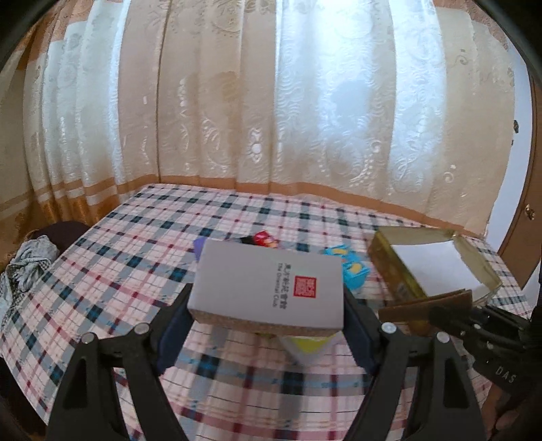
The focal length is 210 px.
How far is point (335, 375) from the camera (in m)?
0.164
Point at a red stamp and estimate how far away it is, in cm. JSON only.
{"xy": [304, 285], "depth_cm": 9.7}
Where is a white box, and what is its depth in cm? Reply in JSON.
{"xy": [249, 288], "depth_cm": 9.5}
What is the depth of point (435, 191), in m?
0.409
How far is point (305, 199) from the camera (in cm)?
48.9
